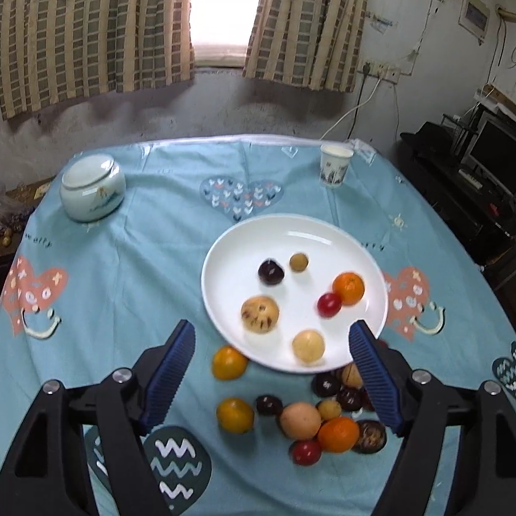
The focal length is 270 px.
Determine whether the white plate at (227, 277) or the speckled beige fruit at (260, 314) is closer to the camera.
The speckled beige fruit
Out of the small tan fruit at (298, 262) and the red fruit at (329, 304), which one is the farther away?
The small tan fruit
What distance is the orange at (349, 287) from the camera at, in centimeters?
34.0 centimeters
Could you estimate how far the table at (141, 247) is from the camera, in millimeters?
377 millimeters
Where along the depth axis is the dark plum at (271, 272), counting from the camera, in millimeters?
355 millimeters
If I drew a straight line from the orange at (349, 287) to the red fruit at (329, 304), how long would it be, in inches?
1.4 inches
